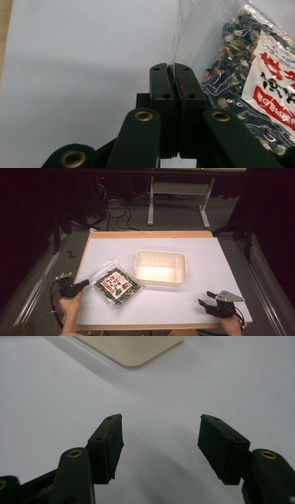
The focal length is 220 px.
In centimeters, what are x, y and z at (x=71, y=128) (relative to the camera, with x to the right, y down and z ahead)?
(-3.9, 2.3, 11.3)

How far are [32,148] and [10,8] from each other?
103 millimetres

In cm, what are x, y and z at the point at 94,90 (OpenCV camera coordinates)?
(-3.0, 0.3, 12.6)

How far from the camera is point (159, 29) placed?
0.167m

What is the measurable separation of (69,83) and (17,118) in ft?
0.101

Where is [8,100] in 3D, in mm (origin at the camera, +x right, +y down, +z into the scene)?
(-68, 8, 107)

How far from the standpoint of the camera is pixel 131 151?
2.29 inches

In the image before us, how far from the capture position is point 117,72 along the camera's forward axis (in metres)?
0.137

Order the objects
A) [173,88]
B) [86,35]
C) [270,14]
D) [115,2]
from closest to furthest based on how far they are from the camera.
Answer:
[173,88] → [86,35] → [115,2] → [270,14]

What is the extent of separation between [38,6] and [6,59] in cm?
4.1

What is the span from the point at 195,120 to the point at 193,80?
1.9 centimetres

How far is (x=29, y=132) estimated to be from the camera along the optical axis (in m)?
0.104

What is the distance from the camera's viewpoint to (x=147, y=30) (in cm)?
16.2

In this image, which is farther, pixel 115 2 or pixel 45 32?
pixel 115 2

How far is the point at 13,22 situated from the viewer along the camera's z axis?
12.4cm

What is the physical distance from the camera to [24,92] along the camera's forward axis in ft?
0.364

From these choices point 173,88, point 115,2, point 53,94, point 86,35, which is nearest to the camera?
point 173,88

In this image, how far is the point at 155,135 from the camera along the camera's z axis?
2.53 inches

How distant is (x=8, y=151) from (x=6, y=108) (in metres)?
0.020

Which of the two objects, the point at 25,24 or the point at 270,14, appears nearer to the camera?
the point at 25,24

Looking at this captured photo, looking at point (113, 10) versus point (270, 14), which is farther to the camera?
point (270, 14)

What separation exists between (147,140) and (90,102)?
0.068 meters

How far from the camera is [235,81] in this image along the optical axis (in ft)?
0.517
